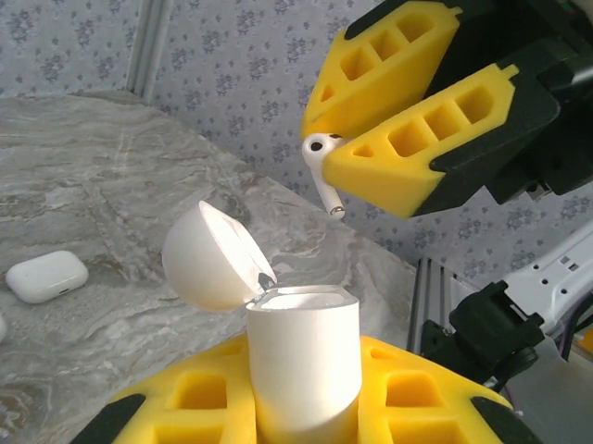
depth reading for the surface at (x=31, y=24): 0.559 m
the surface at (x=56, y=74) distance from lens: 0.638 m
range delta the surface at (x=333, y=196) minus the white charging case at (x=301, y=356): 0.073 m
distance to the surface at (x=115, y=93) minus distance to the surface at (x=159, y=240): 0.274 m
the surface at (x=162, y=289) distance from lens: 0.398 m
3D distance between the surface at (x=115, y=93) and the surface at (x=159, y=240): 0.441 m
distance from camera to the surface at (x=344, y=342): 0.061 m
